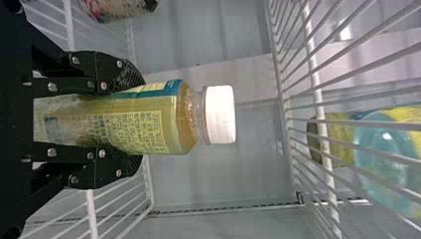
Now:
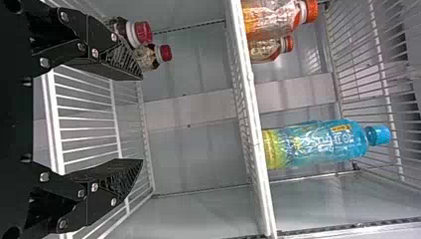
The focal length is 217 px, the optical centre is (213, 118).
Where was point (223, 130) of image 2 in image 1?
[256, 119]
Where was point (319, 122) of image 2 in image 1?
out of view
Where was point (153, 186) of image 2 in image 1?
[151, 199]
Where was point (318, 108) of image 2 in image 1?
[412, 84]
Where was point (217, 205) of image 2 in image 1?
out of view
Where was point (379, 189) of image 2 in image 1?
out of view
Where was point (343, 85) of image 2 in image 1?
out of view
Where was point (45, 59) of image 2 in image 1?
on the gripper
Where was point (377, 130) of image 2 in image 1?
out of view
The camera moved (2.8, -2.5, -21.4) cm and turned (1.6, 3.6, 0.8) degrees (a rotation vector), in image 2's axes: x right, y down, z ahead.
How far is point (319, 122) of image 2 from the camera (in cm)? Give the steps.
Match in image 1: out of view, so can't triangulate
Estimated depth ≈ 34.8 cm
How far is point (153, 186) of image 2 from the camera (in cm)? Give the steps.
Match in image 1: (151, 199)
Lens distortion: small
Corrected for the turn = (151, 199) rotated by (-1.6, -3.6, -0.8) degrees = (136, 209)
Parallax in y = 209 - 186 = 23 px
Pixels from centre = 209 - 118 = 91 px
Depth = (focal length * move down - pixels from centre * move ahead) / parallax = (217 * (-2.5) - 91 * (-21.4)) / 23 = (-542.5 - (-1947.4)) / 23 = 1404.9 / 23 = 61.1 cm
